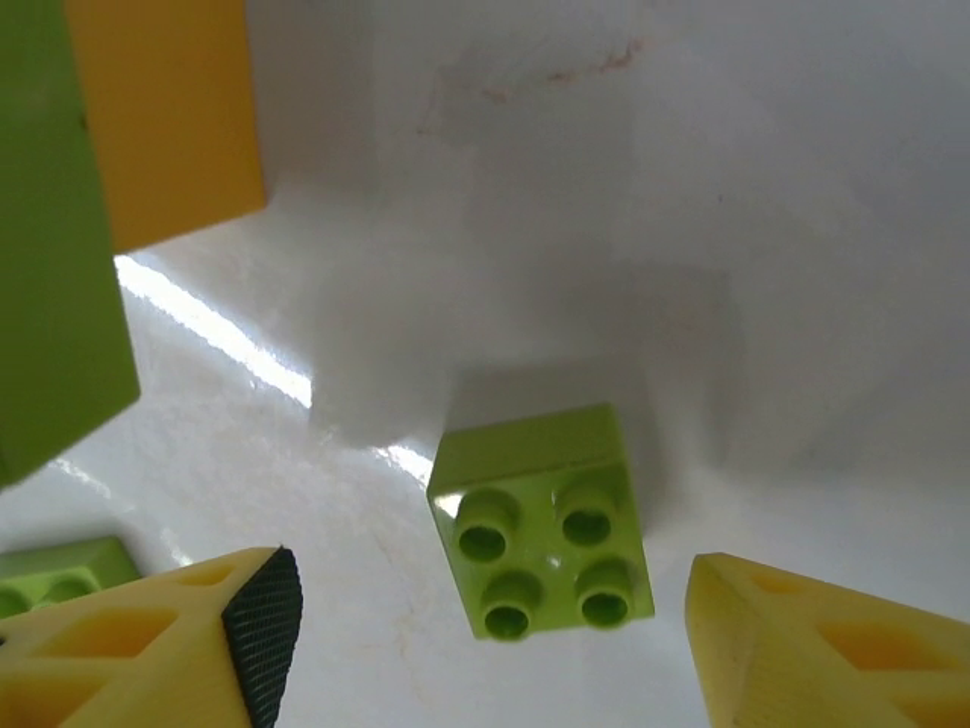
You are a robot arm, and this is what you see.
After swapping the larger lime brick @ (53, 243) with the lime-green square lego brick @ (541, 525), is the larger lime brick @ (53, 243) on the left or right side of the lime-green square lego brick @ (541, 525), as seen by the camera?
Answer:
right
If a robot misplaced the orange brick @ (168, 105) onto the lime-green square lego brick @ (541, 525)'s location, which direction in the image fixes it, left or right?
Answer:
left
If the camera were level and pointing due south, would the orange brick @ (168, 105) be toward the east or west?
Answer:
east
